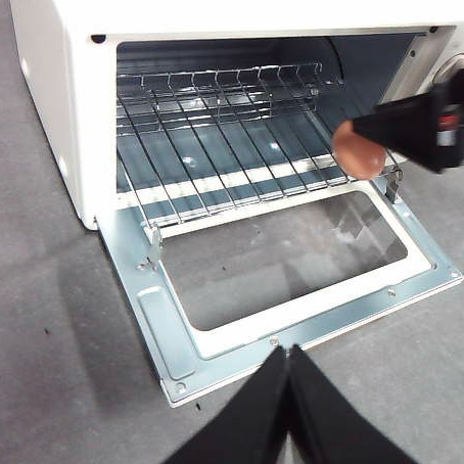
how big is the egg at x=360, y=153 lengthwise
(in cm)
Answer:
About 5.6 cm
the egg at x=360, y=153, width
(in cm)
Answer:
About 3.4 cm
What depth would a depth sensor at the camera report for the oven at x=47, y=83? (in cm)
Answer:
About 32.9 cm
